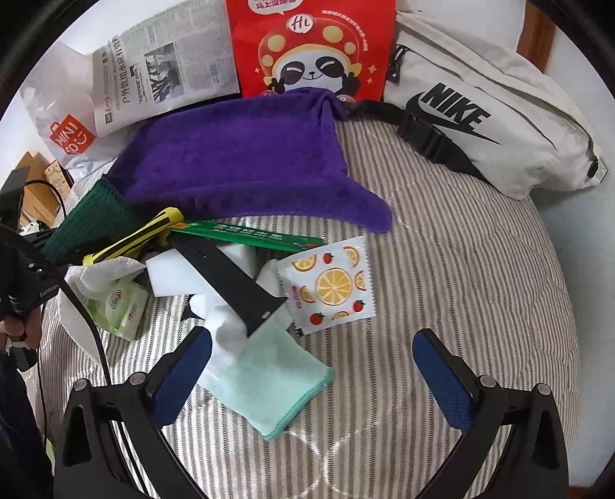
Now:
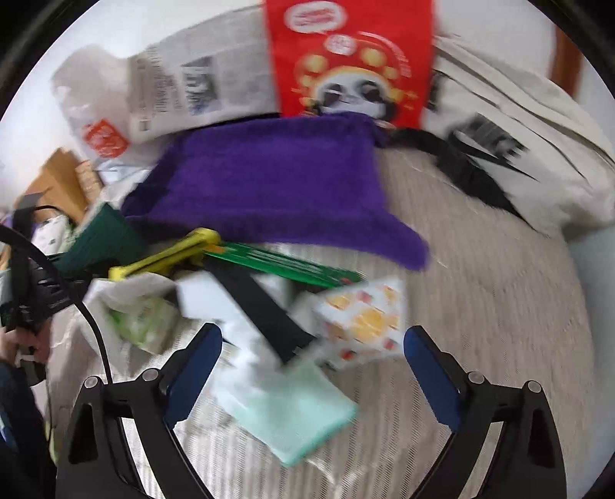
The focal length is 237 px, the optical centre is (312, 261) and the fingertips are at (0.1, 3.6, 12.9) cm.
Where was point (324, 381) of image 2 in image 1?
[296, 348]
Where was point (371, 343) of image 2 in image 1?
[339, 305]
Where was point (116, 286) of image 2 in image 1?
[88, 273]
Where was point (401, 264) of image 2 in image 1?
[366, 228]
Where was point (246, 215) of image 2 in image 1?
[210, 192]
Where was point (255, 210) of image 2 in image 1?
[218, 187]
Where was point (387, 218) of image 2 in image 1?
[348, 184]
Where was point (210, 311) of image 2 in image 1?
[179, 287]
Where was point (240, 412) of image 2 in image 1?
[215, 386]
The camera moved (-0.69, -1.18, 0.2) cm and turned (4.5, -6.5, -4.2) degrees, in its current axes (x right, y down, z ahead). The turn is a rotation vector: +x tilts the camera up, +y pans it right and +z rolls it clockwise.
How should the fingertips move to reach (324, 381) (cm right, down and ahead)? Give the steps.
Match in image 1: (296, 348)
Lens distortion: too large to triangulate
Depth by eye ≈ 13.8 cm
Right of the camera ≈ 0.7 cm
Down from the camera ≈ 7.7 cm
Offset = (right, down, depth) − fingertips = (0.7, 7.7, 13.8) − (0.1, 3.6, 12.9) = (0.6, 4.1, 0.9) cm
Would the fingertips close on that exact spot? no
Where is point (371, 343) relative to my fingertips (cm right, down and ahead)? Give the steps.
Match in image 1: (339, 305)
Lens distortion: too large to triangulate
Depth by eye ≈ 15.9 cm
Right of the camera ≈ 4.2 cm
Down from the camera ≈ 5.9 cm
Offset = (right, down, depth) − fingertips = (4.2, 5.9, 15.9) − (0.1, 3.6, 12.9) = (4.1, 2.3, 3.0) cm
Would the fingertips close on that exact spot? no
